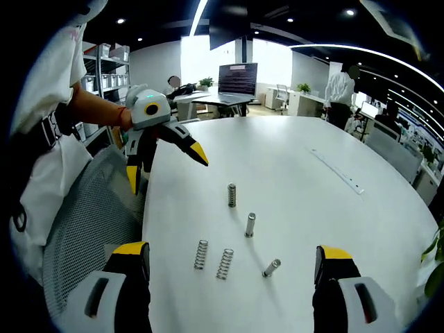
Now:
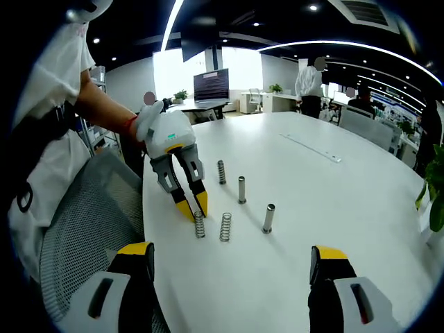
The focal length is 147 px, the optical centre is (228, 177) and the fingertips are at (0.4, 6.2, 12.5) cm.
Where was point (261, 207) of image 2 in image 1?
[267, 247]
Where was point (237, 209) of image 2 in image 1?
[242, 243]
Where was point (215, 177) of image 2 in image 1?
[225, 198]
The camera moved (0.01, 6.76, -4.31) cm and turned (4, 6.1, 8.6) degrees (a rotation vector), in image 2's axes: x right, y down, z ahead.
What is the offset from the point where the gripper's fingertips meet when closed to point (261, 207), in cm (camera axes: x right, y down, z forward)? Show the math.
Same point in image 1: (267, 247)
Lens distortion: too large to triangulate
Estimated depth ≈ 27.8 cm
Right of the camera ≈ 6.5 cm
Down from the camera ≈ 5.9 cm
From the fingertips = (right, down, depth) - fingertips = (6.5, 5.9, 27.8) - (0.4, 6.2, 12.5) = (6.1, -0.3, 15.3) cm
Is that point where the fingertips would close? no
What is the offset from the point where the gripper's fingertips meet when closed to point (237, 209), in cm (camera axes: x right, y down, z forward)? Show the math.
Same point in image 1: (242, 243)
Lens distortion: too large to triangulate
Estimated depth ≈ 27.8 cm
Right of the camera = (x - centre x) × depth / focal length = (237 - 228) × 27.8 / 147 = 1.7 cm
Down from the camera = (y - centre y) × depth / focal length = (209 - 177) × 27.8 / 147 = 6.1 cm
From the fingertips = (right, down, depth) - fingertips = (1.7, 6.1, 27.8) - (0.4, 6.2, 12.5) = (1.3, -0.1, 15.3) cm
Is that point where the fingertips would close? no
